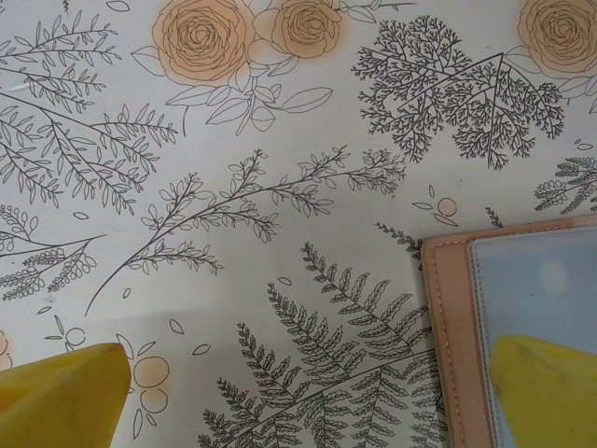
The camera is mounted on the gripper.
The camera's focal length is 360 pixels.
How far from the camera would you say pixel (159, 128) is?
~14 cm

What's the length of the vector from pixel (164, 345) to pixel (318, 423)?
~6 cm

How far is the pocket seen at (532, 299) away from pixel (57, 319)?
~17 cm

